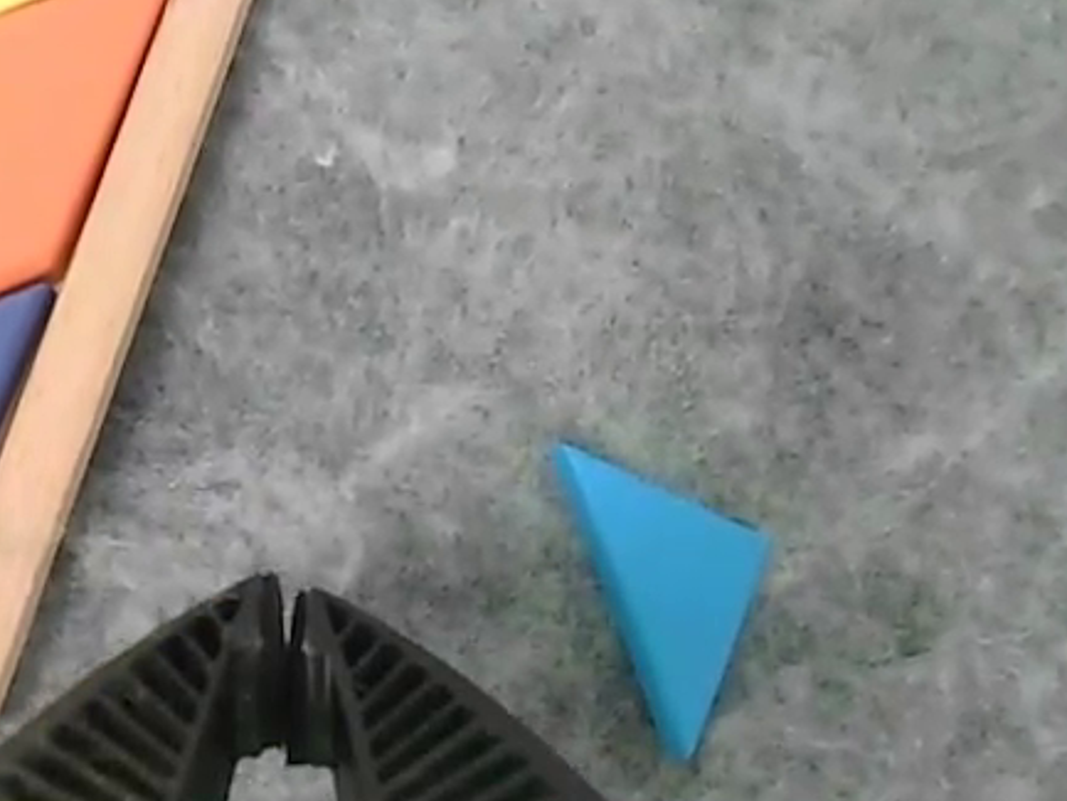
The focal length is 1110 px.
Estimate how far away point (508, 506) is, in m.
0.164
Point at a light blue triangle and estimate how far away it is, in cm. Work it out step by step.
Position in the image: (671, 577)
Endpoints: (610, 607), (770, 543)
Span in pixels = √((770 − 610)² + (607 − 543)²) = 172 px
Actual span ≈ 2.5 cm
Depth = focal length × actual span / span in pixels = 1110 × 2.5 / 172 = 16.1 cm
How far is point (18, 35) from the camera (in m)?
0.150
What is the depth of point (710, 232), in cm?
17.3
